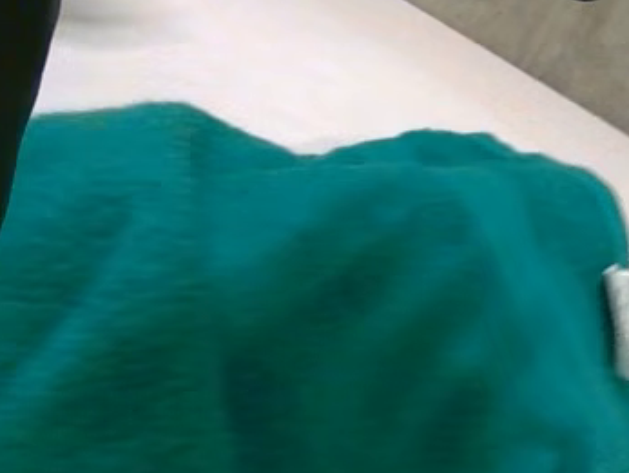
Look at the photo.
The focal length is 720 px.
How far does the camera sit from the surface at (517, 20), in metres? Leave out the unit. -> 0.716
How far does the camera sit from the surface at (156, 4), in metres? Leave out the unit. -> 0.560
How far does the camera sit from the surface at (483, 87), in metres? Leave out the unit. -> 0.632
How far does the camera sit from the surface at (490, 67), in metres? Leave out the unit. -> 0.680
